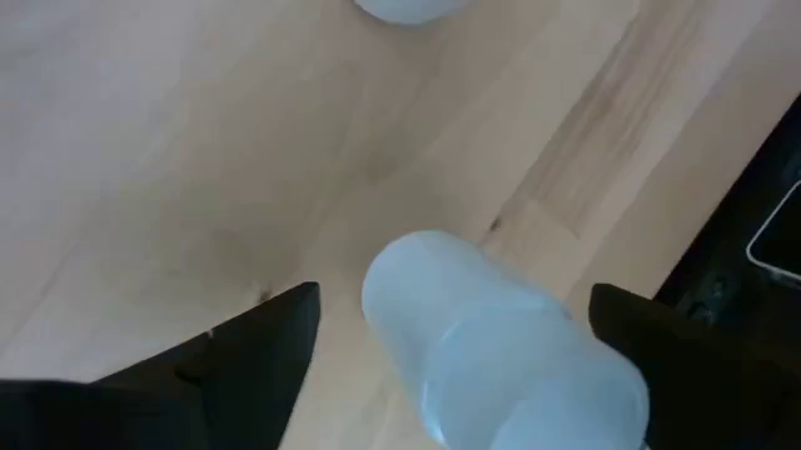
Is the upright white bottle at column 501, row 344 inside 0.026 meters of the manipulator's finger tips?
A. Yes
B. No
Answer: B. No
